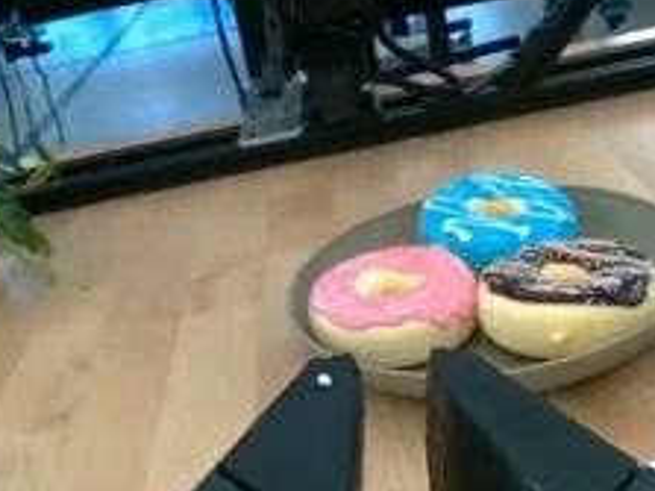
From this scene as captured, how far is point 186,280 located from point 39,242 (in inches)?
4.32

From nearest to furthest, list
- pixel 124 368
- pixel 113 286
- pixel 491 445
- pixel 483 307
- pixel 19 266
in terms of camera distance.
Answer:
pixel 491 445, pixel 483 307, pixel 124 368, pixel 113 286, pixel 19 266

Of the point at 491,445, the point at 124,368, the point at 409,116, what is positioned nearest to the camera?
the point at 491,445

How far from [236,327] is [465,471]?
426mm

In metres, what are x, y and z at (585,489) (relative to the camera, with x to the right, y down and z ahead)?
(0.019, 0.018, 0.072)

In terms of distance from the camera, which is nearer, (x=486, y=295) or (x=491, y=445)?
(x=491, y=445)

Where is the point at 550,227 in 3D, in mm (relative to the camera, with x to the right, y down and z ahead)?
(108, -9, 469)

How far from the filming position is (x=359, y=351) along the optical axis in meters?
0.425

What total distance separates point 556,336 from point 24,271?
0.387 metres

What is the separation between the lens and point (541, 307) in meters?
0.403

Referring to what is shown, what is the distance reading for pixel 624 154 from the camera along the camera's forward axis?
24.53 inches

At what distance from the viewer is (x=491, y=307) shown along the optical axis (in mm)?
418

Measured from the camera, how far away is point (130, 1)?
1190 millimetres

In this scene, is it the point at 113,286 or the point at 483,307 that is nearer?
the point at 483,307

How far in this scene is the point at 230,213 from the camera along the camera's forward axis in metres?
0.671

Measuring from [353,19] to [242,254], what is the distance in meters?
0.230

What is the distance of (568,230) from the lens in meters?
0.471

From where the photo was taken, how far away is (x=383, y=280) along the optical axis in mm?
458

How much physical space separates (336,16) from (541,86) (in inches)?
6.73

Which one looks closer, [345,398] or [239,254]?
[345,398]

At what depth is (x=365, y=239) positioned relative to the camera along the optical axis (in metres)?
0.538

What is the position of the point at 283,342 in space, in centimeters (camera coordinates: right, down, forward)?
(-2.3, 4.9, 48.5)

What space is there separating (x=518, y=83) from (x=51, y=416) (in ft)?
1.493
